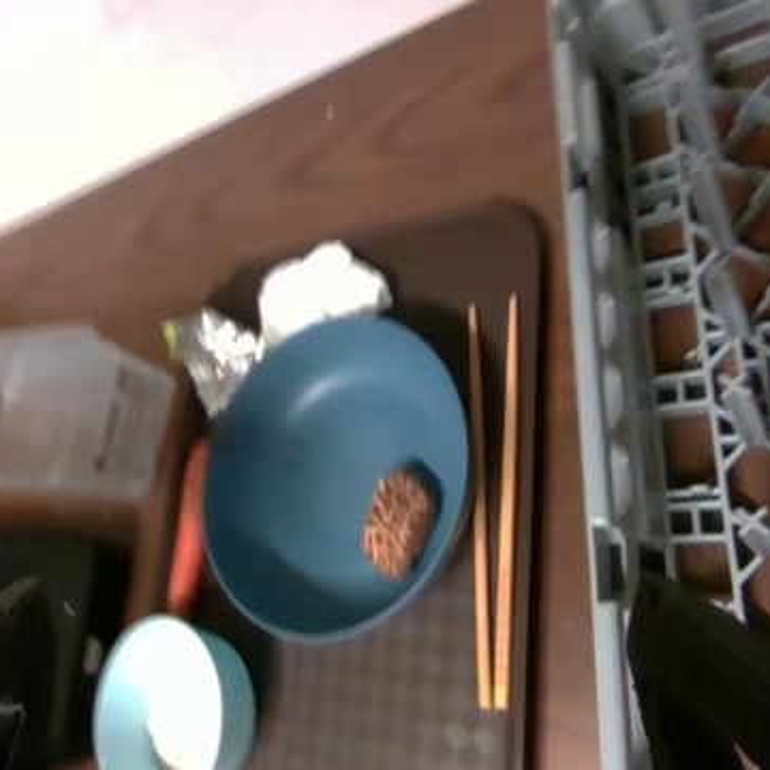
Taking depth into account, the bowl near x=343, y=413 and the brown food scrap near x=401, y=520 are 4.0 inches apart.
Side to side, the width of the brown food scrap near x=401, y=520 is about 1.5 inches.
Between the brown food scrap near x=401, y=520 and the bowl near x=343, y=413, the one that comes first in depth is the brown food scrap.
Lengthwise, the brown food scrap near x=401, y=520 comes in at around 2.4 inches.
